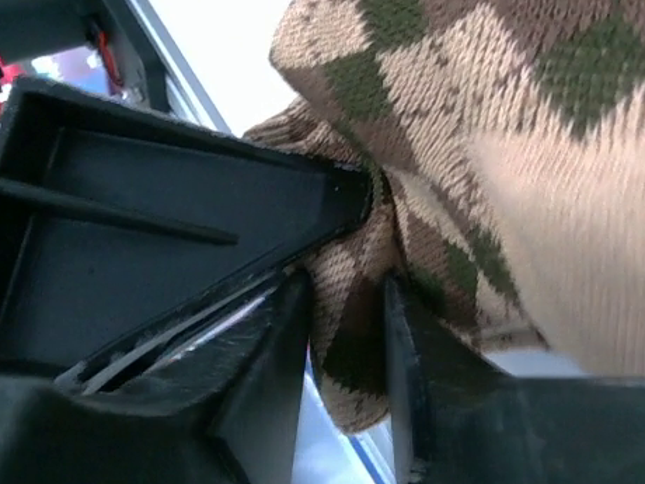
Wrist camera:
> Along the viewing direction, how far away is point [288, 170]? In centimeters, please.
13.0 centimeters
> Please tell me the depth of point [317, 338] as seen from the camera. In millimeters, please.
135 millimeters
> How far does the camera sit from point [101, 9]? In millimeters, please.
318 millimeters
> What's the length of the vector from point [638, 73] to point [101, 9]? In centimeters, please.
32.5 centimeters
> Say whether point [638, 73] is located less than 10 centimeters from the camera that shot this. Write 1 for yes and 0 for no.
1
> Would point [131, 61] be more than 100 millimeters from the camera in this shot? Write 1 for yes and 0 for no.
1
